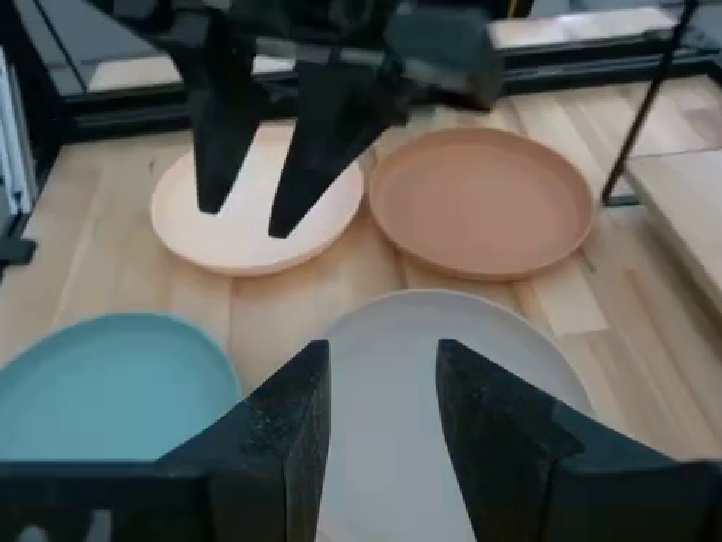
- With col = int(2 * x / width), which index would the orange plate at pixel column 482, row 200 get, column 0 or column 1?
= column 1
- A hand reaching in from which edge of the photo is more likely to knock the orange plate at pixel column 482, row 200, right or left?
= right
